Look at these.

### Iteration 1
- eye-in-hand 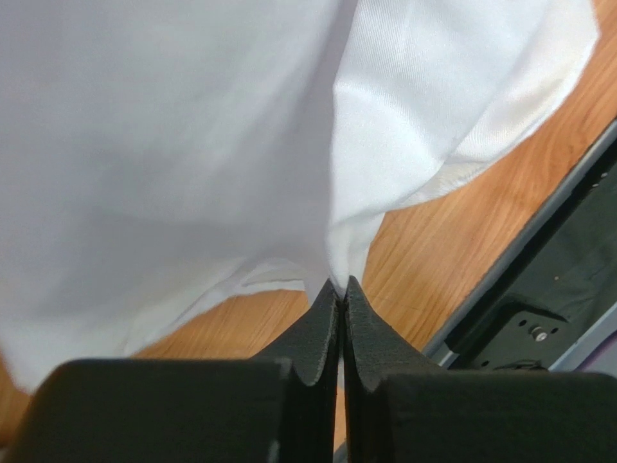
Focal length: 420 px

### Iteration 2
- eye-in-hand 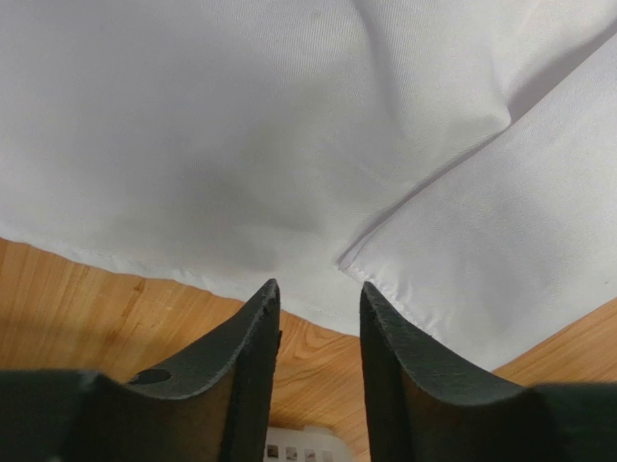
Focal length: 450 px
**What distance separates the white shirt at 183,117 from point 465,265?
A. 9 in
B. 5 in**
B

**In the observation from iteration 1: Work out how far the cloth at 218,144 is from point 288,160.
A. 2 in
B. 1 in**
B

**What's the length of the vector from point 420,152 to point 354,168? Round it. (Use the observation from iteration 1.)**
1 in

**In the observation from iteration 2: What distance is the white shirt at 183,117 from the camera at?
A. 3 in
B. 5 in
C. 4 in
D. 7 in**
B

